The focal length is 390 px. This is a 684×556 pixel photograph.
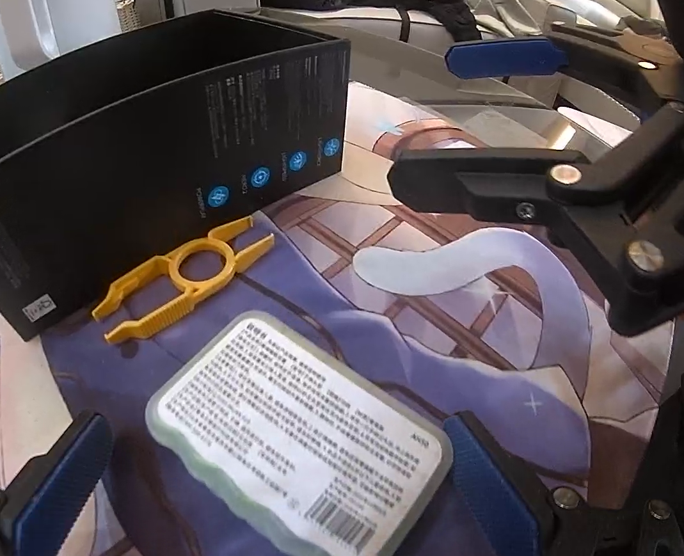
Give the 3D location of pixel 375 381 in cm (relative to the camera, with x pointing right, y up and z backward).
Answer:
(1.2, -3.4, -12.9)

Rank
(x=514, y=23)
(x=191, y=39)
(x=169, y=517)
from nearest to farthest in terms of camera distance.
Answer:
1. (x=169, y=517)
2. (x=191, y=39)
3. (x=514, y=23)

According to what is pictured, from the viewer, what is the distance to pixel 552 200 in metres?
0.080

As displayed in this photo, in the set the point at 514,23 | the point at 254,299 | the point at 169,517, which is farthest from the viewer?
the point at 514,23

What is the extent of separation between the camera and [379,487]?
0.295 ft

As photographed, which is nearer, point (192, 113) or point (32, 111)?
point (192, 113)

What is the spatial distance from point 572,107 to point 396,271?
64.31 inches

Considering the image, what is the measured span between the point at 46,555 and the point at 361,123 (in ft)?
0.869

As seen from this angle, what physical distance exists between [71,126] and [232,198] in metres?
0.078

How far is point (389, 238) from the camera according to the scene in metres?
0.175

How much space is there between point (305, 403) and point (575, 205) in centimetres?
8.5

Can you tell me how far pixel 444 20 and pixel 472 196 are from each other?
45.75 inches

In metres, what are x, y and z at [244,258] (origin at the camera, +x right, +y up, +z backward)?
(-0.038, 0.008, -0.151)

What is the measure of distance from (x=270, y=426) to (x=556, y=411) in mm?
106

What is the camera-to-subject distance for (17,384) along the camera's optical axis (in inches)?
4.20

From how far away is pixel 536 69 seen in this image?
0.490 feet

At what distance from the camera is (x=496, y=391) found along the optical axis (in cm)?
13.1

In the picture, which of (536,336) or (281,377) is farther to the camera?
(536,336)

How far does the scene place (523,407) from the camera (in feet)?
0.418

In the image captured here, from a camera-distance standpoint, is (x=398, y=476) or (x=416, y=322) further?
(x=416, y=322)

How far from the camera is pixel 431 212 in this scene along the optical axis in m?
0.108

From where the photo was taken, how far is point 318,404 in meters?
0.103

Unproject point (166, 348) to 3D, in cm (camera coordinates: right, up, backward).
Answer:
(-6.2, -2.5, -12.7)
